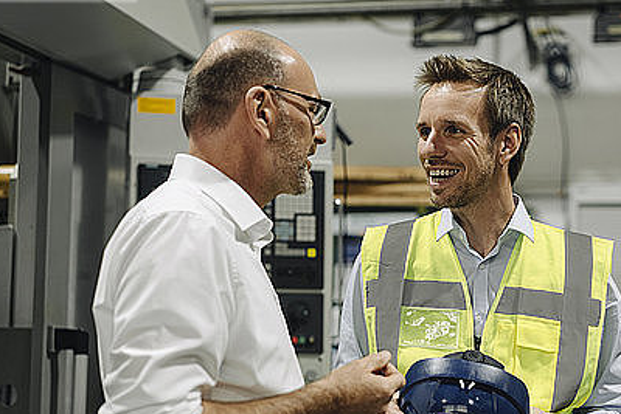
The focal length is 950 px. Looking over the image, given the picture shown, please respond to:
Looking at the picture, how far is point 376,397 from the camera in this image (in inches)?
54.0

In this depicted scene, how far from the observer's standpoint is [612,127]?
3987mm

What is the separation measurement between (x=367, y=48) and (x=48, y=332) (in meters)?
2.23

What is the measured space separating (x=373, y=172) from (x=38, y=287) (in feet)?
5.60

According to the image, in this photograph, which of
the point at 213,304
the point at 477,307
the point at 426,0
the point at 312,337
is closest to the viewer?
the point at 213,304

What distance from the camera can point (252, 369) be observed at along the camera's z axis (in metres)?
1.36

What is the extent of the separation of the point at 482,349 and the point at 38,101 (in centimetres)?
134

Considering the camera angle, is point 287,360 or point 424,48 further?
point 424,48

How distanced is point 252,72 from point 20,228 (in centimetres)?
120

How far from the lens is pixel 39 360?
8.03 ft

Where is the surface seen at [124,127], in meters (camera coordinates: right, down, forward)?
(-0.57, -0.24, 2.97)

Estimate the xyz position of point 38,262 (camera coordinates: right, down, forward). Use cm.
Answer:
(-70, 14, 250)

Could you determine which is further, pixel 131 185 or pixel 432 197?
pixel 131 185

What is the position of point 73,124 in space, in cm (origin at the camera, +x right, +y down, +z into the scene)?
(-64, -22, 263)

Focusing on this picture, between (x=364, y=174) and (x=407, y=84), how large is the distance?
21.7 inches

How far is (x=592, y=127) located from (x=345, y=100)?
1077mm

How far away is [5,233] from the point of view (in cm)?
248

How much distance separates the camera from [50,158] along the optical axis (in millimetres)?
2518

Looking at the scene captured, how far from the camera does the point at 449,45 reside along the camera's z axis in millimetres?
3725

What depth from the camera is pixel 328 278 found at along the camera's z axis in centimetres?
290

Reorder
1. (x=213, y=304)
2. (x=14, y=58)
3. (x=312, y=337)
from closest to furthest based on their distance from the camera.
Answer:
1. (x=213, y=304)
2. (x=14, y=58)
3. (x=312, y=337)

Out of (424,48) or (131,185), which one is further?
(424,48)

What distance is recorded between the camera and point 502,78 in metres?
2.04
